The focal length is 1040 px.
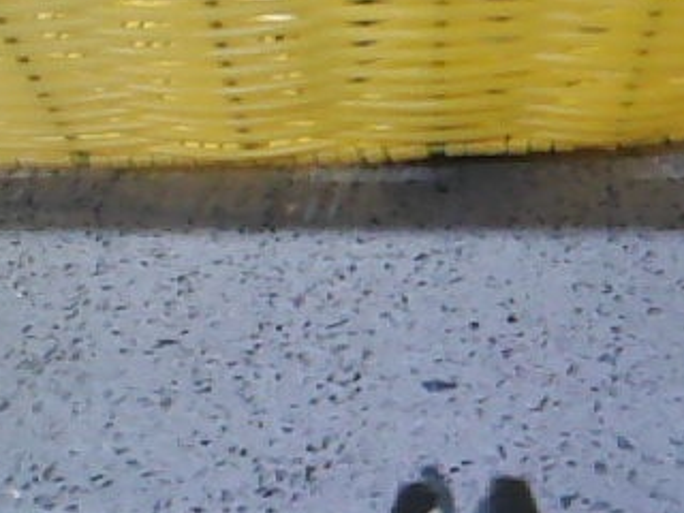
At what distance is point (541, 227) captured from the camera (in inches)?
8.96

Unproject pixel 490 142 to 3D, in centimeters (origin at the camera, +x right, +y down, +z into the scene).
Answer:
(3.3, -2.6, 23.4)

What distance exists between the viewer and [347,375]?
197 mm

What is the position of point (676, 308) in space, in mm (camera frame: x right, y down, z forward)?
(66, 10, 202)

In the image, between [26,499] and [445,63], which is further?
[445,63]

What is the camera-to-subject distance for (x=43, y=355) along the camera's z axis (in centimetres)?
21.0

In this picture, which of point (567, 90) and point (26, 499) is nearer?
point (26, 499)

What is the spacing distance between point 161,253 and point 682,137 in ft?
0.392

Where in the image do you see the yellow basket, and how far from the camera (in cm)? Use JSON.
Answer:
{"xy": [402, 35], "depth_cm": 19.8}

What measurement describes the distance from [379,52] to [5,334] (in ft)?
0.305

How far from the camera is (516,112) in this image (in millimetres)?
221

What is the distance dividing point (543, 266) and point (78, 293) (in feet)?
0.319

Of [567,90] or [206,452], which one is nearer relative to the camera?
[206,452]

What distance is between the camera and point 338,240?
23.2 centimetres

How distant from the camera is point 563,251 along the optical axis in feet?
0.721

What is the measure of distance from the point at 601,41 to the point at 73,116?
0.373 feet

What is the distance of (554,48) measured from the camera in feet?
0.651

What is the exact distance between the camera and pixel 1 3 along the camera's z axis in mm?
200
